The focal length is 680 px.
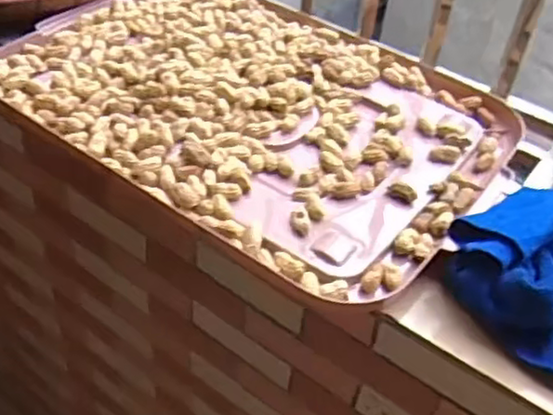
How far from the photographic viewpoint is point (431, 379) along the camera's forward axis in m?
0.625

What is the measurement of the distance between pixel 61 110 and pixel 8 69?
0.111m

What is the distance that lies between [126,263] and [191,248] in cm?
15.6

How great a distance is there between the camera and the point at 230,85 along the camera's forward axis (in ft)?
2.608

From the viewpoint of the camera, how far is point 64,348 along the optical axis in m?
1.225

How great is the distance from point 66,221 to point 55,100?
230mm

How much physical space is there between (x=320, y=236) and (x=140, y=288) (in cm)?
34.2

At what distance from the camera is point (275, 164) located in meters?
0.735

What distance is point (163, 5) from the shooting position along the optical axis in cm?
96.1

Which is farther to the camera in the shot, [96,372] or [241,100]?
[96,372]

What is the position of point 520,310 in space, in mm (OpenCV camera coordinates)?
(200, 84, 570)

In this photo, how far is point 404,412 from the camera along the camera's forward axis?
0.677m

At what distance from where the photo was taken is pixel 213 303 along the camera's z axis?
0.795 m

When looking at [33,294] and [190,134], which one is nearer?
[190,134]

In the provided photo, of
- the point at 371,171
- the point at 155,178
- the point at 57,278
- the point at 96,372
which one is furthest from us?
the point at 96,372

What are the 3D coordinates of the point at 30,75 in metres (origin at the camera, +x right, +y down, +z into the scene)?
(-0.294, -0.157, 0.791)

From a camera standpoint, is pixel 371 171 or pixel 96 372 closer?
pixel 371 171

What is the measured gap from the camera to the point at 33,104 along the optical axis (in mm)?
751

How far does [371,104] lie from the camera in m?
0.849

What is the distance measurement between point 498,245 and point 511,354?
93 mm

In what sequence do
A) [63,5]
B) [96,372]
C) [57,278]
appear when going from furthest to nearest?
1. [96,372]
2. [57,278]
3. [63,5]

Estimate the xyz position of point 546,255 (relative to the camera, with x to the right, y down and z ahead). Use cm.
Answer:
(25.0, 4.4, 64.1)

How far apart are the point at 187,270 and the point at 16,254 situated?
0.442 metres
